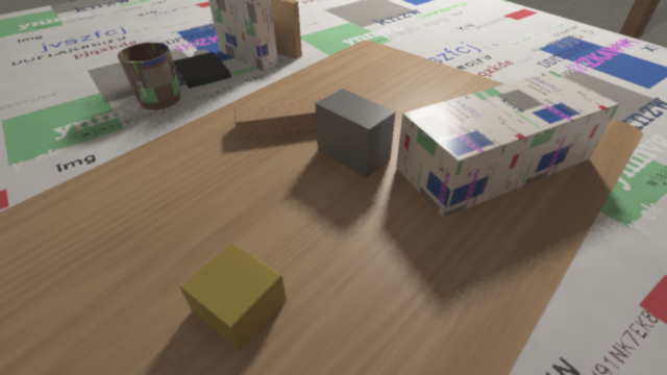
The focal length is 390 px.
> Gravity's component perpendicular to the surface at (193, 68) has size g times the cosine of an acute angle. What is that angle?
0°
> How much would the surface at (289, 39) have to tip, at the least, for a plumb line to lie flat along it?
0°
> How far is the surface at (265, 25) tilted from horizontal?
90°
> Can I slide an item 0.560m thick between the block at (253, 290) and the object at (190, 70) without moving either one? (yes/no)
no
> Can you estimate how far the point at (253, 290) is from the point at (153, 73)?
0.295m
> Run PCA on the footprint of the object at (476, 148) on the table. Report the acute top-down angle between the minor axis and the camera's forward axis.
26°
